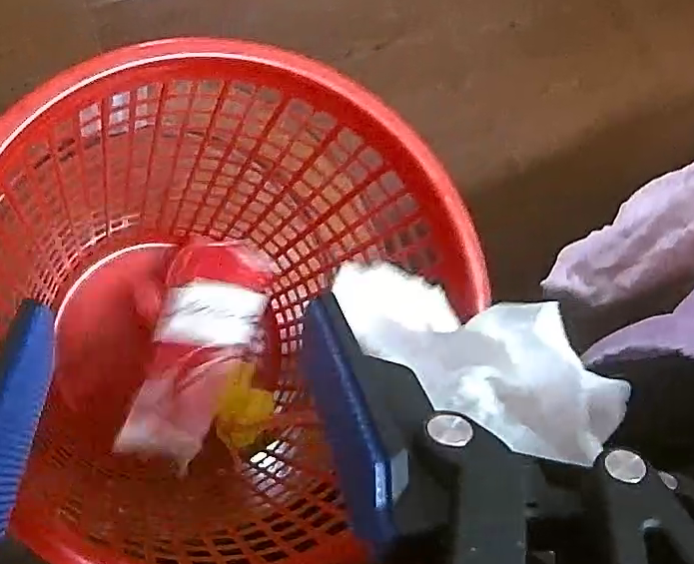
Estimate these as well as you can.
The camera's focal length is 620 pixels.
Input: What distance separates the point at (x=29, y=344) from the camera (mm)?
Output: approx. 92 mm
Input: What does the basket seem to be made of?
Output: Plastic
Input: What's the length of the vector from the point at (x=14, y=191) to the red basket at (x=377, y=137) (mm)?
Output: approx. 141 mm
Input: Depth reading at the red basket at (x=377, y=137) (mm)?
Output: approx. 240 mm
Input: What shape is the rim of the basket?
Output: The basket's rim is round.
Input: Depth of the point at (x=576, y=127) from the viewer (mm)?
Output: approx. 1107 mm
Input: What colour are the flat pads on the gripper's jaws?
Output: Blue
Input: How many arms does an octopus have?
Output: Eight
